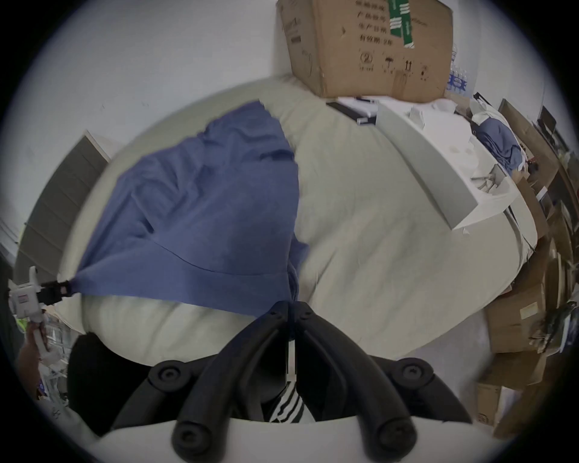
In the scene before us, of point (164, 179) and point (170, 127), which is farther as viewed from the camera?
point (170, 127)

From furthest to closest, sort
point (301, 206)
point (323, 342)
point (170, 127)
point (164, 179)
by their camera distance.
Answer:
point (170, 127), point (164, 179), point (301, 206), point (323, 342)

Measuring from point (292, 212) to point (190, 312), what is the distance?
0.175m

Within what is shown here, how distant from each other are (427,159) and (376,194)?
108 mm

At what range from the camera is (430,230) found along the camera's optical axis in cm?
17.4

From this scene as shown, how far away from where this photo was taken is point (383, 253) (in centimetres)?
17.3

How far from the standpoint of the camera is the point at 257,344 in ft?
0.204

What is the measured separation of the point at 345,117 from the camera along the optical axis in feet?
1.067

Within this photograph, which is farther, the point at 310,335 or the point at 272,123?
the point at 272,123

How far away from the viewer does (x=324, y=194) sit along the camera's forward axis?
8.77 inches

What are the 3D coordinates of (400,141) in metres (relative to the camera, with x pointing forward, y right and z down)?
(0.239, 0.200, -0.163)

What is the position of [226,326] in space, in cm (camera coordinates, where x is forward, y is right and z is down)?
(15.7, -6.6, 10.0)

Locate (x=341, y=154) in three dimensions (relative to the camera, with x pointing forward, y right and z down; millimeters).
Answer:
(259, 87, -129)

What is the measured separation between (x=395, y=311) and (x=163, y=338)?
0.902ft

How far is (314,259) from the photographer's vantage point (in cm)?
18.2

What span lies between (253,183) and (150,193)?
9.06 inches

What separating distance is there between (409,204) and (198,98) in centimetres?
116.4

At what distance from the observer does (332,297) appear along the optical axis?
159 millimetres

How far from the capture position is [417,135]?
19.0 centimetres

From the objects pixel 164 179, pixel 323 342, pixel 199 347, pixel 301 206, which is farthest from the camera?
pixel 164 179

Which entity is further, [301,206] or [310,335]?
[301,206]

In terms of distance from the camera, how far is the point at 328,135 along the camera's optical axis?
0.954ft

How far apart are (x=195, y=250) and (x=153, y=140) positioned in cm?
65.7
